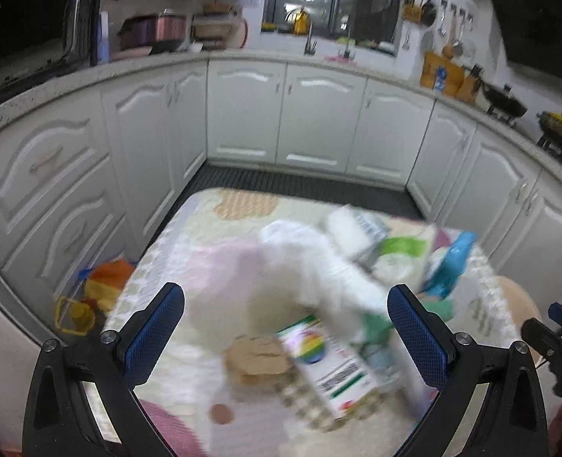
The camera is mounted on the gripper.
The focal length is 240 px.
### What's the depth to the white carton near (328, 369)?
18.6 cm.

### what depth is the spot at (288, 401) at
The depth is 18.4 cm.

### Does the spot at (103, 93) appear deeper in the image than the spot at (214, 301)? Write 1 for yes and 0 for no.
1

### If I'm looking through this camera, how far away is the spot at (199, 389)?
I'd estimate 18.3 cm.

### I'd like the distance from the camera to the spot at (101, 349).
Looks like 5.7 cm.

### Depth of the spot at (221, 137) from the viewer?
Somewhere near 141.9 cm.

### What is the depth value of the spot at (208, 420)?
Roughly 16.0 cm.

